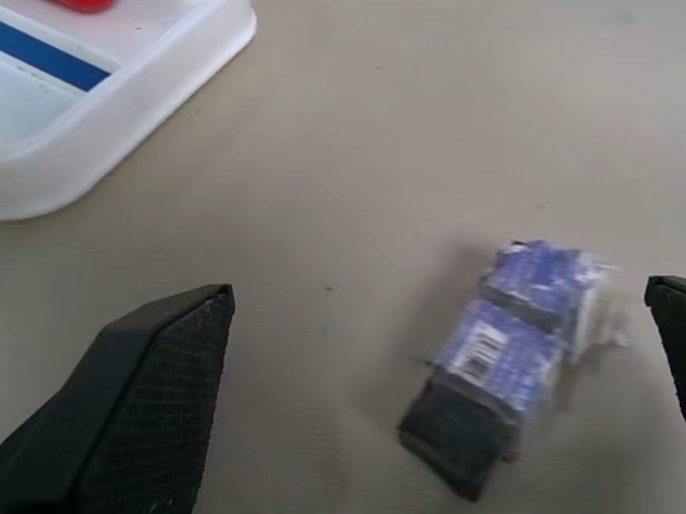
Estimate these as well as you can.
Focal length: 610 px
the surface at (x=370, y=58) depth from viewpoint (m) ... 0.16
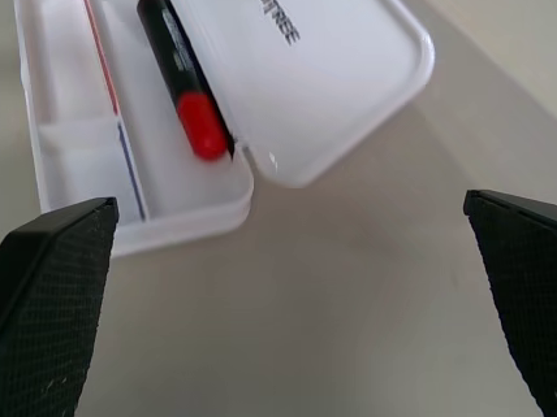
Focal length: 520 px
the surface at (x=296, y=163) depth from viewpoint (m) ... 0.21
